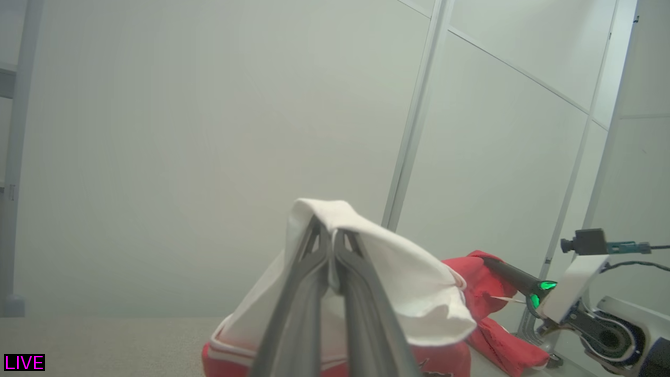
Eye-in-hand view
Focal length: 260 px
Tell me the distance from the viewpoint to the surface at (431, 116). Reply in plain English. That's 58.5 cm.
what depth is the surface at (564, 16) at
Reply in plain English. Around 69.3 cm.
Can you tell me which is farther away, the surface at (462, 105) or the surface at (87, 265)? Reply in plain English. The surface at (462, 105), it's more distant.
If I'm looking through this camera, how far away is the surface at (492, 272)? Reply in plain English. Close to 32.0 cm.
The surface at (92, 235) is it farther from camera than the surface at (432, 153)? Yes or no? no
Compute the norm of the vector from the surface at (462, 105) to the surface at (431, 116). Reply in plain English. approx 8.9 cm
